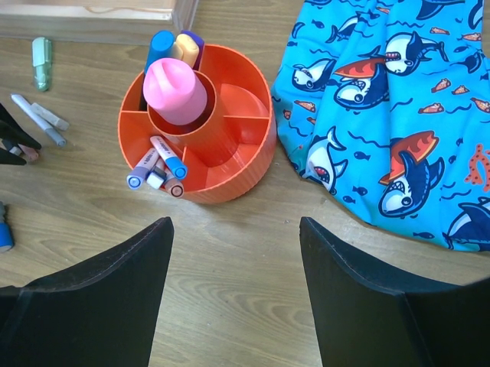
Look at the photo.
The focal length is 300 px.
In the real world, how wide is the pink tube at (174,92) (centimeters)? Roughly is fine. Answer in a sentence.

The true width of the pink tube at (174,92) is 5 centimeters.

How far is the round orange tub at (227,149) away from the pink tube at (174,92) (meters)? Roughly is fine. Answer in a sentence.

Between the round orange tub at (227,149) and the pink tube at (174,92), the distance is 0.11 meters.

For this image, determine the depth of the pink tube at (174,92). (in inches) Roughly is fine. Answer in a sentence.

Looking through the camera, the pink tube at (174,92) is about 8 inches away.

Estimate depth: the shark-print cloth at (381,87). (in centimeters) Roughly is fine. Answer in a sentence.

The distance between the lens and the shark-print cloth at (381,87) is 31 centimeters.

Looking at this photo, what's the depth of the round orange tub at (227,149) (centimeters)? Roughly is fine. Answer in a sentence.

The round orange tub at (227,149) lies at roughly 31 centimeters from the camera.

